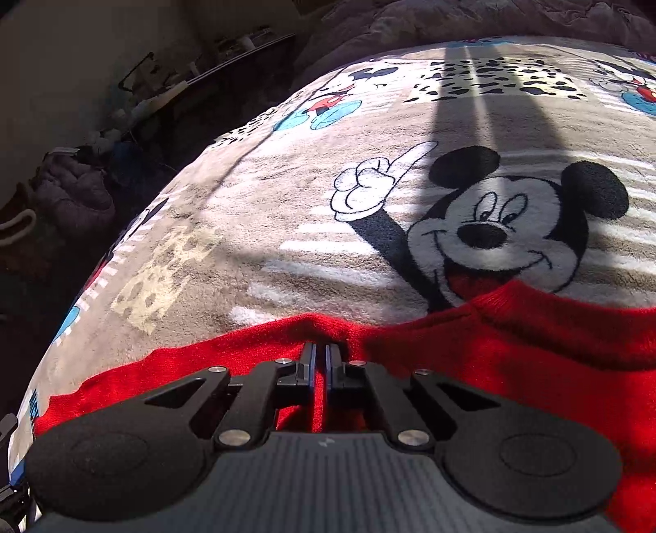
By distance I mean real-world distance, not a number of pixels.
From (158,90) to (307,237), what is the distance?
150.8 cm

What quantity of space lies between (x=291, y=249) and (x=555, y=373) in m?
0.19

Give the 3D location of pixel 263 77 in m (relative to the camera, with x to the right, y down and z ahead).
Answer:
(-0.318, -1.038, 1.327)

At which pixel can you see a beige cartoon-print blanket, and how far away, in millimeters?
(287, 213), 269 millimeters

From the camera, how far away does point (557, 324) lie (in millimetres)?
102

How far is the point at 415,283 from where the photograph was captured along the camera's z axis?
160 millimetres

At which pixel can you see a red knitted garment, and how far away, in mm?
(513, 349), 108 mm

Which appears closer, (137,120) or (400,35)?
(400,35)

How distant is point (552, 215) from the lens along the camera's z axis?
0.475ft

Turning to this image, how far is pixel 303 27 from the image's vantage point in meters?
1.16

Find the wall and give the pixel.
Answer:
(61, 82)

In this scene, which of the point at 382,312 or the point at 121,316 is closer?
the point at 382,312

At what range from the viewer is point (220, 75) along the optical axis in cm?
102.5

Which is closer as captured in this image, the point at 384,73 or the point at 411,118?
the point at 411,118

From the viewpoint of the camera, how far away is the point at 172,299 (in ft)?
0.81

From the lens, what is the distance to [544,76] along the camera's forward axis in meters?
0.30

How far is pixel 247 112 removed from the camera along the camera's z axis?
1.33 metres

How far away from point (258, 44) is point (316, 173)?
1361mm

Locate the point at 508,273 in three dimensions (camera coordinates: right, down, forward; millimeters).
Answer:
(94, -2, 137)

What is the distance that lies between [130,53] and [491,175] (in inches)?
71.66
